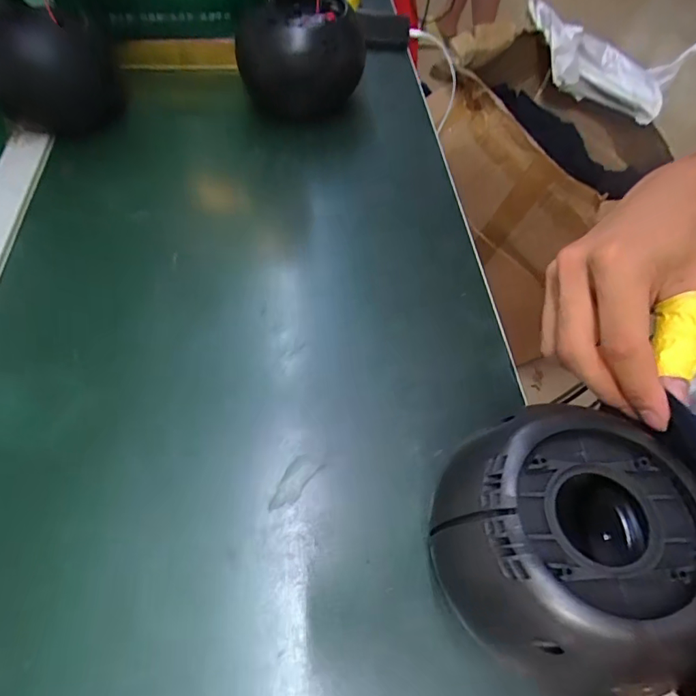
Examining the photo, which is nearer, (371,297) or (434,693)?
(434,693)

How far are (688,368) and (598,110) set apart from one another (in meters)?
1.057

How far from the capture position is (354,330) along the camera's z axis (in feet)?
1.233

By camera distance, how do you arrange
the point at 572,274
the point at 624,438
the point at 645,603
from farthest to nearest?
the point at 572,274 > the point at 624,438 > the point at 645,603

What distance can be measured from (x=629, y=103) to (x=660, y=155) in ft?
0.934

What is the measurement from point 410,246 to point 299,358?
0.152m

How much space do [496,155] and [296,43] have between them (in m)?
0.468

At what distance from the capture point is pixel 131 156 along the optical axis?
0.574 meters

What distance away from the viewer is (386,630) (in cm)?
25.9

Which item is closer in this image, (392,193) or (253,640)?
(253,640)

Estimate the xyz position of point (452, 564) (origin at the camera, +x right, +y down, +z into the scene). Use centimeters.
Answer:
(5.1, 10.6, 23.7)

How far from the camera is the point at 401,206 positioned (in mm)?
444

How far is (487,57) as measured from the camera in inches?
38.28

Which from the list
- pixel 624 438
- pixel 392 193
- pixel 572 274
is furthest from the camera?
pixel 392 193

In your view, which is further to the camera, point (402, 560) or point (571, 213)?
point (571, 213)

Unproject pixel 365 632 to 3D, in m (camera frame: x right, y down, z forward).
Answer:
(0.009, 0.153, 0.259)

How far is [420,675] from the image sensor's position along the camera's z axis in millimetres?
248

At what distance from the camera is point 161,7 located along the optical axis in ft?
1.643

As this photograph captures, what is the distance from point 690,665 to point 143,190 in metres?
0.666

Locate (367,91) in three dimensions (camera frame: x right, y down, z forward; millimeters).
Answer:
(21, -291, 531)

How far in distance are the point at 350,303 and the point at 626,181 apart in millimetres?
1060

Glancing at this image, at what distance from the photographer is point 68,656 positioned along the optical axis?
252 millimetres

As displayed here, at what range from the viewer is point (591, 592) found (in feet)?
0.637
